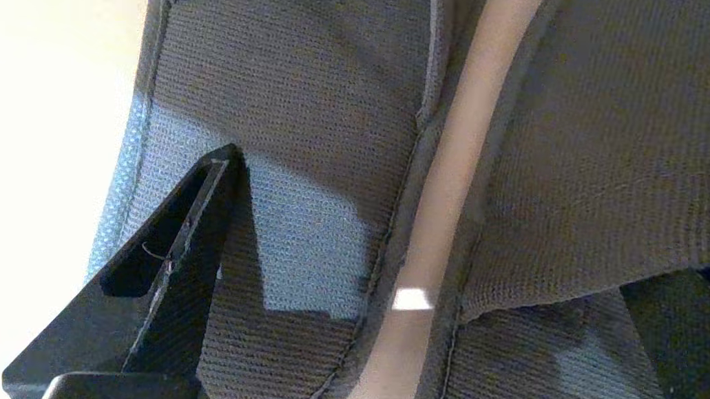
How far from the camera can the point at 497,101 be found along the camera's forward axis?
13.1cm

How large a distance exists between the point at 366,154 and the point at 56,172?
79mm

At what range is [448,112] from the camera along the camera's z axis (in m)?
0.12

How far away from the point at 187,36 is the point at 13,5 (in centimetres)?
4.6

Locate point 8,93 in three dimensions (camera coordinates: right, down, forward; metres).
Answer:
(-0.087, -0.027, 0.116)

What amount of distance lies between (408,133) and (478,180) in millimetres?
24

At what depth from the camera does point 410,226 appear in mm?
122

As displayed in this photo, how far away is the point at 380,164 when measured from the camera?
12.0 centimetres

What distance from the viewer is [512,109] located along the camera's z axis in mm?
124

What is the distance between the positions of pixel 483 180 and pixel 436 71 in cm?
3.4

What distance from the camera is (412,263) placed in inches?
4.86

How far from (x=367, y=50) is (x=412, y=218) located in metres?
0.05

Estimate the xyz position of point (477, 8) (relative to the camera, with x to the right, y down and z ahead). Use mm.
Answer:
(36, -56, 126)

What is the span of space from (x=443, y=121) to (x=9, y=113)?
4.42 inches

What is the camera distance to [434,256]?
0.12 meters

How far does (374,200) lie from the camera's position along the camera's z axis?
4.65 inches

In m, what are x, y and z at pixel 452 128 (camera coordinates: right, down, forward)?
(0.029, -0.021, 0.129)

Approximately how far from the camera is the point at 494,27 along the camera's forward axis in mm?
127
